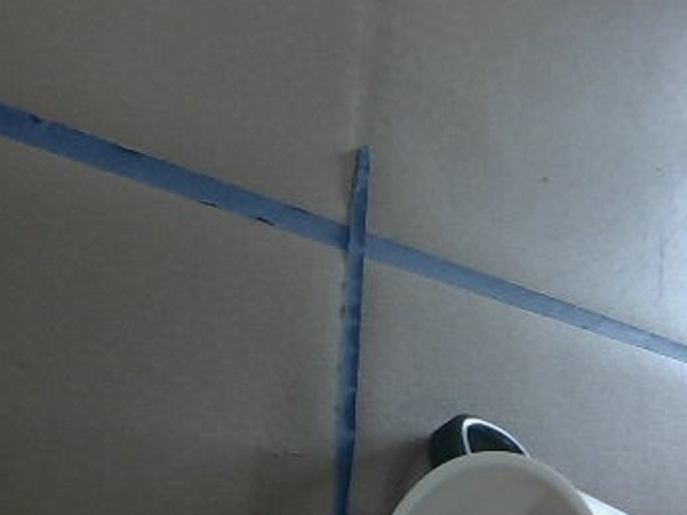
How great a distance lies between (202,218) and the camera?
12.07 inches

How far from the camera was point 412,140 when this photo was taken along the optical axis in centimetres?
39.3

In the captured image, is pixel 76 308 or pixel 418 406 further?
pixel 418 406

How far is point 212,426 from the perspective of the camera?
29.6 cm

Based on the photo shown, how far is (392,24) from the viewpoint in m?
0.40

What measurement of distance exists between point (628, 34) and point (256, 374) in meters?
0.37

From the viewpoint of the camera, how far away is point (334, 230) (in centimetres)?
35.0

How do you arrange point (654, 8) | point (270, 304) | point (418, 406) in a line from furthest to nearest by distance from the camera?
point (654, 8), point (418, 406), point (270, 304)

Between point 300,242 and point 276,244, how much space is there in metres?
0.01

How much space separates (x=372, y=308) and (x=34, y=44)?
15.7cm

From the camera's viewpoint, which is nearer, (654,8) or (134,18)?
(134,18)

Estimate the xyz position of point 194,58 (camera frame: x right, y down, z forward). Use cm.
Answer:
(-5.1, -6.8, 31.5)

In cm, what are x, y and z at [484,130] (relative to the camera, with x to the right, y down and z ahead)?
(6.6, -6.0, 43.4)

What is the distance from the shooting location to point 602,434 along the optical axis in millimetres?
463

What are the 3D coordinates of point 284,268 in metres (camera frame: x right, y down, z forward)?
(-0.021, 0.004, 0.329)

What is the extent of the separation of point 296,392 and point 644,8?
15.60 inches

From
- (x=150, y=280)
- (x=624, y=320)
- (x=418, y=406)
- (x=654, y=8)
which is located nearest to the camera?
(x=150, y=280)

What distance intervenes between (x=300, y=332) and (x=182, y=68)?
0.328 ft

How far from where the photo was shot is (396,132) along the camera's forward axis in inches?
15.20

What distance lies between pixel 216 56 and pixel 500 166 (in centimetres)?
16.9

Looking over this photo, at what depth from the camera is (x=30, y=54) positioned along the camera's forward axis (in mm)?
270

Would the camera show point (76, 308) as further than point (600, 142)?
No

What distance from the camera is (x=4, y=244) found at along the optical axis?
0.26 metres
